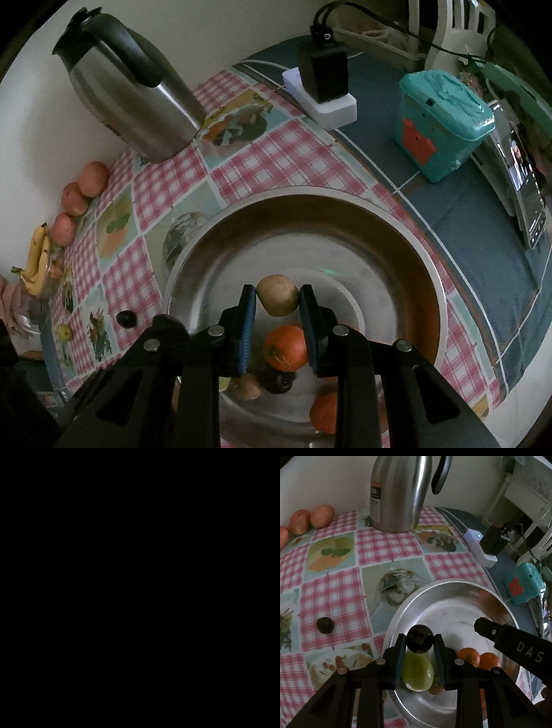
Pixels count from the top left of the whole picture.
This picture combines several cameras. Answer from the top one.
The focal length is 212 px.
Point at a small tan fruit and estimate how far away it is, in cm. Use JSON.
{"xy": [278, 299], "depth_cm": 11.5}
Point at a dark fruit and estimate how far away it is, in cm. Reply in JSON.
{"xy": [278, 381], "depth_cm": 13.4}
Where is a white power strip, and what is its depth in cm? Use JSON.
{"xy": [336, 114], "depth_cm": 18.9}
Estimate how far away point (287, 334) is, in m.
0.137
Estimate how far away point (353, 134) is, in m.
0.199
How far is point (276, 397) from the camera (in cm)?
14.8
